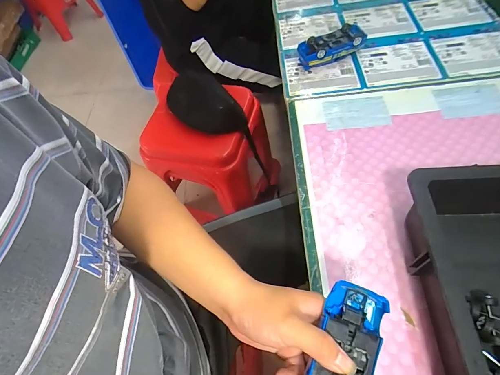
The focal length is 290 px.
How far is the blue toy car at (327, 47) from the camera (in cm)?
58.8
